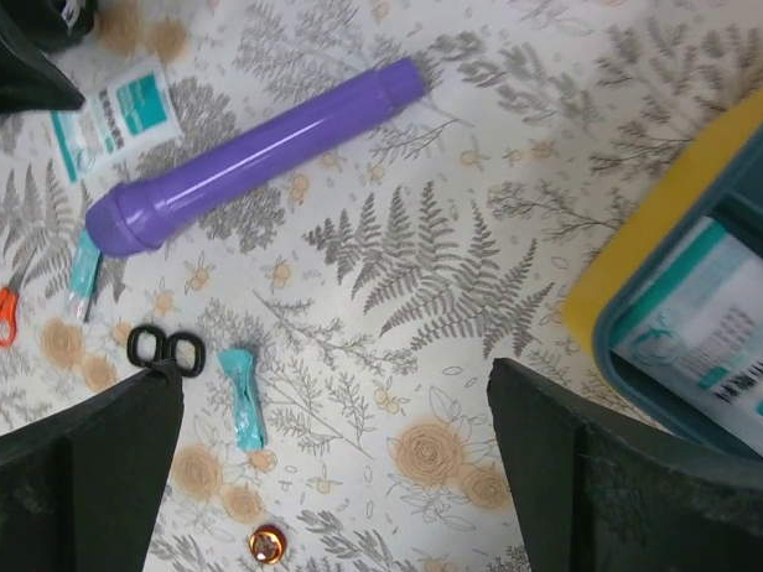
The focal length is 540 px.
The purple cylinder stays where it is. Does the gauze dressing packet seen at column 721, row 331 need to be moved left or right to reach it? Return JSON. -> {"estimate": "left"}
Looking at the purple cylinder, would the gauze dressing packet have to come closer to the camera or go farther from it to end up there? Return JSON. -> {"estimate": "farther"}
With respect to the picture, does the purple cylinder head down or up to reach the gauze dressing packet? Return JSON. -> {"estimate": "down"}
